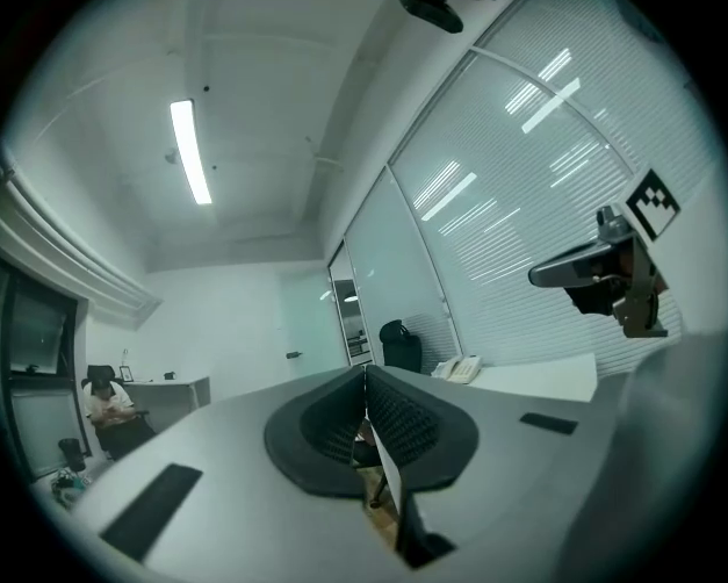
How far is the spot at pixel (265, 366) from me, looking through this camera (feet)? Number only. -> 7
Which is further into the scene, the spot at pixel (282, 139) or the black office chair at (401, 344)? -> spot at pixel (282, 139)
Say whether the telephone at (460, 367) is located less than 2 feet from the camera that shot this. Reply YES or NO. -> NO
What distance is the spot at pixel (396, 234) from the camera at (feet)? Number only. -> 5
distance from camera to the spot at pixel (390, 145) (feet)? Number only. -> 4
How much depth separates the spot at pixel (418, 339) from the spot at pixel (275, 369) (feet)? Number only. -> 4
